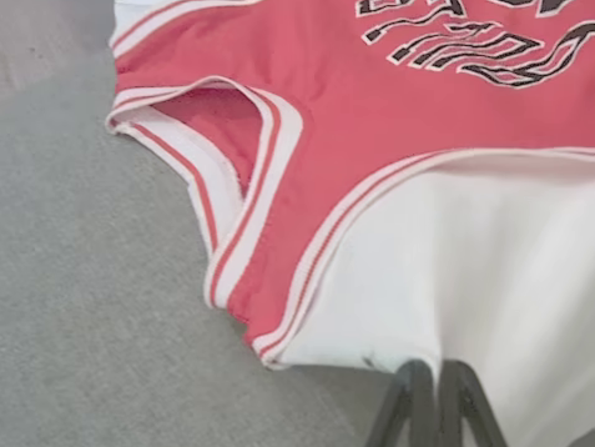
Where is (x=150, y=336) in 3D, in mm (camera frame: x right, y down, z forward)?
(-58, 46, 258)

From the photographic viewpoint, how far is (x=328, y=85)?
0.304m

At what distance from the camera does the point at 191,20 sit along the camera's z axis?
36.7 cm

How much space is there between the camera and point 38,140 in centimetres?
37.2

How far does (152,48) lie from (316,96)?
111 mm

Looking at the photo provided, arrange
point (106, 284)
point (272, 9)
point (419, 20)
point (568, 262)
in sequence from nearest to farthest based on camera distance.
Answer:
1. point (568, 262)
2. point (106, 284)
3. point (419, 20)
4. point (272, 9)

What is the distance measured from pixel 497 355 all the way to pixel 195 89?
249 millimetres

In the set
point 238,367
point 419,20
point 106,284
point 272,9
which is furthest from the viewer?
point 272,9

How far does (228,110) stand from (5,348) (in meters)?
0.147

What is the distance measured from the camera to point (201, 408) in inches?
9.09

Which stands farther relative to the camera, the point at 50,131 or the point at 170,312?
the point at 50,131

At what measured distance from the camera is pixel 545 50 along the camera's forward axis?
275 millimetres

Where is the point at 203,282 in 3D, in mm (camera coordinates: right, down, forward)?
(-38, 25, 267)

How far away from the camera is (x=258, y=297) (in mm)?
236

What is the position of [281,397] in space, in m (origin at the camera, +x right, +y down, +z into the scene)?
(-0.007, 0.064, 0.224)

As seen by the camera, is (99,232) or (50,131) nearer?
(99,232)

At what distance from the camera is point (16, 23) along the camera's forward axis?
129.6 cm

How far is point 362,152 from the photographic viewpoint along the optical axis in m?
0.256

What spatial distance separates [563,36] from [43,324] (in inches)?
10.26

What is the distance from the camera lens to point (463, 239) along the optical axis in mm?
137

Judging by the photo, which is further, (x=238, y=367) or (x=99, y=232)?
(x=99, y=232)

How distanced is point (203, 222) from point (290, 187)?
46 millimetres

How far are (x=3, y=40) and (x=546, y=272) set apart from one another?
4.278 ft
